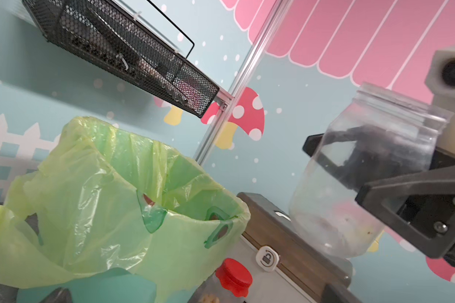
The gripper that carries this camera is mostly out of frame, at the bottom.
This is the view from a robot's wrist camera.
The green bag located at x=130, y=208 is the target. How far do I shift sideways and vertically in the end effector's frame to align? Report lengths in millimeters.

Left by 52 millimeters, down by 35 millimeters.

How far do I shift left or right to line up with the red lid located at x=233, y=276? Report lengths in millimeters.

Right by 73 millimeters.

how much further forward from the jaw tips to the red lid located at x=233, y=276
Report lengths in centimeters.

25.7 centimeters.

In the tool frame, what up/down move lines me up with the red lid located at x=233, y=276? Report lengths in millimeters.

Down by 294 millimeters.

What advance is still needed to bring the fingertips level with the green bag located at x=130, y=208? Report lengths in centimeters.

10.3 centimeters.

